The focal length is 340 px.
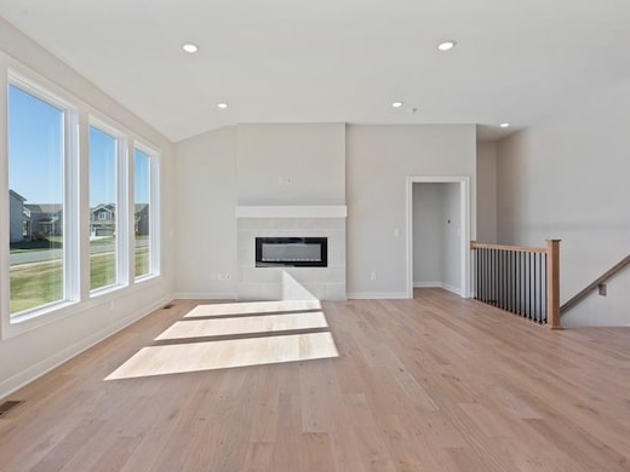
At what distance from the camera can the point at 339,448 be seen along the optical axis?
1.86 m

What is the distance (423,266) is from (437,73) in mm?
4148

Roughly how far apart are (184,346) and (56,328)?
1.14m

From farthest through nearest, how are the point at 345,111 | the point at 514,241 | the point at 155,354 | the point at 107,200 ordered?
the point at 514,241 > the point at 345,111 > the point at 107,200 > the point at 155,354

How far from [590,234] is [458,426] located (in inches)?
171

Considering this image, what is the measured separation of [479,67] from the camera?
3825 mm

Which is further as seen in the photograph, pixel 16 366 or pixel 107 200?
pixel 107 200

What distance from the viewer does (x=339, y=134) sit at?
18.6 feet

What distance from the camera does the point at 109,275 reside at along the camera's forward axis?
4.10 meters

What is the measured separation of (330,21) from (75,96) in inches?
101

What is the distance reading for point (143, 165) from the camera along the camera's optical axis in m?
5.04

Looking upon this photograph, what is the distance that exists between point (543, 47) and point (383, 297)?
3.95m

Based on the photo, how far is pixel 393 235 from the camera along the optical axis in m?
5.86

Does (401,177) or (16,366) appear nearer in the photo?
(16,366)

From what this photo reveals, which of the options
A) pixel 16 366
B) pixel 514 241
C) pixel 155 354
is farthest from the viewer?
pixel 514 241

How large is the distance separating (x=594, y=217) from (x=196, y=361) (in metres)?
5.49

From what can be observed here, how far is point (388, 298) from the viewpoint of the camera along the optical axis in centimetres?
583

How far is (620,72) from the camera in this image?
4028 millimetres

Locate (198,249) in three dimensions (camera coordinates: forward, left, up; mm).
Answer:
(5865, 2084, -243)

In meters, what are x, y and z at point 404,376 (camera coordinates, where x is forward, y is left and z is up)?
(2.77, -0.70, -1.13)

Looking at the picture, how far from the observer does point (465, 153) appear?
5917mm

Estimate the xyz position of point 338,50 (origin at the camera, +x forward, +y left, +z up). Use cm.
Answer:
(330, -23, 184)

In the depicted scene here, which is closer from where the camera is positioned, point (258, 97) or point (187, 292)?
point (258, 97)
